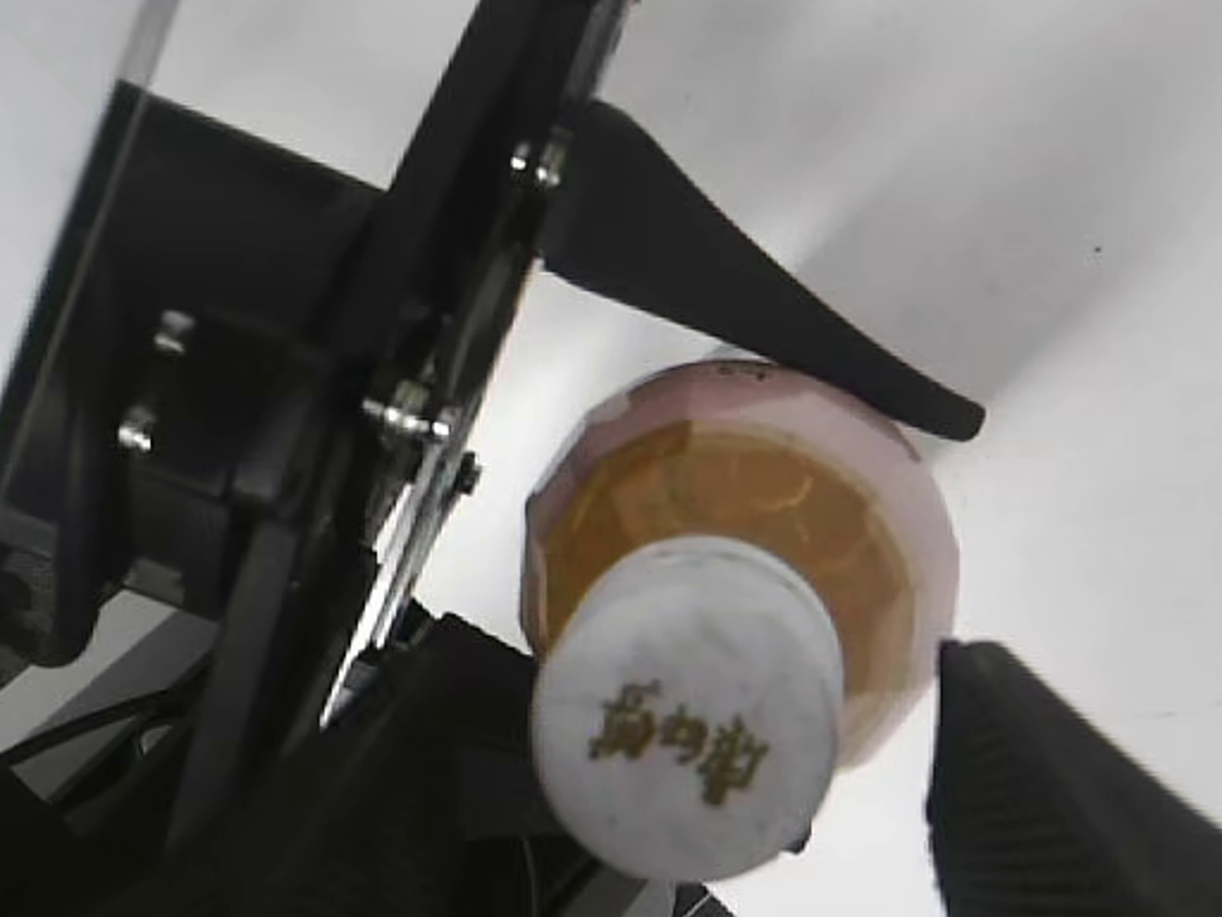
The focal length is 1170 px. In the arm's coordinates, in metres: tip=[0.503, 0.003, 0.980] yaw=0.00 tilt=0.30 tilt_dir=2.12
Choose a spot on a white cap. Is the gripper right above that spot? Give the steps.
White cap: at (688, 703)
Going straight down, the gripper lands at: (696, 736)
Gap right in the image ≈ 0.001 m
Gap up in the image ≈ 0.008 m
Image right, in the arm's axes = (cos(yaw), sin(yaw)) = (cos(0.00), sin(0.00)) = (1.000, 0.000)
Image up, in the arm's axes = (-sin(yaw), cos(yaw)) = (0.000, 1.000)
Move = gap right · image right + gap up · image up = 0.001 · (1.000, 0.000) + 0.008 · (0.000, 1.000) = (0.001, 0.008) m
Goal = tip + move = (0.503, 0.003) + (0.001, 0.008) = (0.504, 0.011) m
Length of the move = √(0.001² + 0.008²) = 0.008 m
Lined up (within 0.02 m)? 0.008 < 0.02, so yes
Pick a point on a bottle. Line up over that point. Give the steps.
Bottle: at (741, 571)
Going straight down, the gripper lands at: (696, 736)
Gap right in the image ≈ 0.005 m
Gap up in the image ≈ 0.018 m
Image right, in the arm's axes = (cos(yaw), sin(yaw)) = (cos(0.00), sin(0.00)) = (1.000, 0.000)
Image up, in the arm's axes = (-sin(yaw), cos(yaw)) = (0.000, 1.000)
Move = gap right · image right + gap up · image up = 0.005 · (1.000, 0.000) + 0.018 · (0.000, 1.000) = (0.005, 0.018) m
Goal = tip + move = (0.503, 0.003) + (0.005, 0.018) = (0.508, 0.021) m
Length of the move = √(0.005² + 0.018²) = 0.019 m
Lined up before moving (within 0.02 m)? 0.019 < 0.02, so yes
